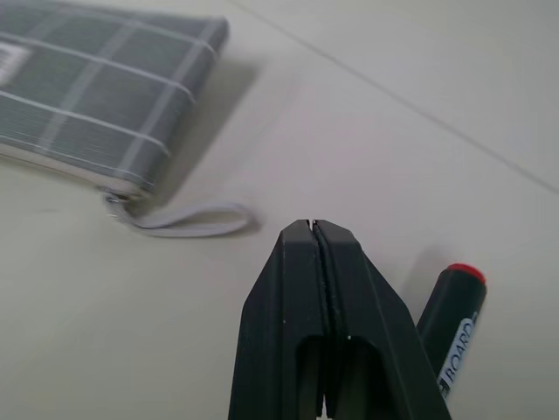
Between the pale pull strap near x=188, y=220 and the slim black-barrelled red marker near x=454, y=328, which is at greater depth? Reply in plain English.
Between the pale pull strap near x=188, y=220 and the slim black-barrelled red marker near x=454, y=328, the one lying at greater depth is the pale pull strap.

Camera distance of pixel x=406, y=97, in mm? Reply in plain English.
Pixel x=406, y=97 has a depth from the camera of 239 millimeters.

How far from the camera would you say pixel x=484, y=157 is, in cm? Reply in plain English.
From where the picture was taken, pixel x=484, y=157 is about 20.9 centimeters away.

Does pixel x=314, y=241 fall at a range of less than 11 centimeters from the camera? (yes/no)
Yes.

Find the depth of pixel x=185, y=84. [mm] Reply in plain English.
In camera coordinates, pixel x=185, y=84 has a depth of 184 millimeters.

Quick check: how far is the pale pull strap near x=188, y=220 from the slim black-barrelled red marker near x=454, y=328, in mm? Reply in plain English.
In the real scene, the pale pull strap near x=188, y=220 and the slim black-barrelled red marker near x=454, y=328 are separated by 122 millimeters, point to point.

